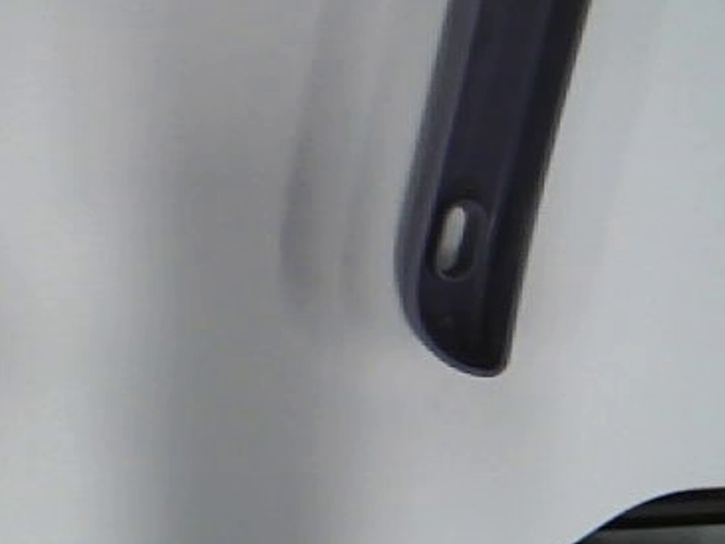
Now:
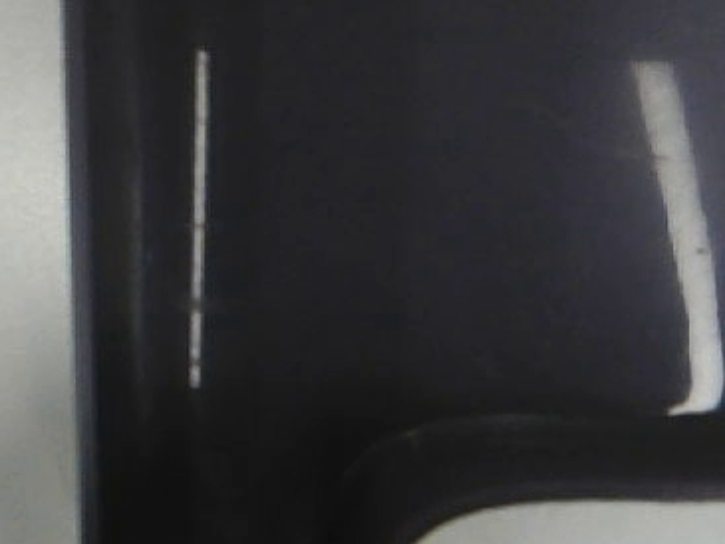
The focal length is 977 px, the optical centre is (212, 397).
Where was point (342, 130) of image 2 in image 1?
out of view
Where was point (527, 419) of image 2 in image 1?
out of view
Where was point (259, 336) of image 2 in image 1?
out of view
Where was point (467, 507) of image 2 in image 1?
out of view
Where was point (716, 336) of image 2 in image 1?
out of view
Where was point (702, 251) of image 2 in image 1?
out of view
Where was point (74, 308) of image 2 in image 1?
out of view
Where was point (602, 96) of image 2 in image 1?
out of view
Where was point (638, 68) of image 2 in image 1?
out of view
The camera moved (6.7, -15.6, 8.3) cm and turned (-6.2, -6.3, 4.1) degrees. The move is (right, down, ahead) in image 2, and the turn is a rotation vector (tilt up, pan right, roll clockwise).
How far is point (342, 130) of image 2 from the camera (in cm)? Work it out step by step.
In image 1: out of view, so can't triangulate
Estimated depth ≈ 12.5 cm
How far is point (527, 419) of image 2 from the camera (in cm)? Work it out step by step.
In image 1: out of view, so can't triangulate
Estimated depth ≈ 13.5 cm
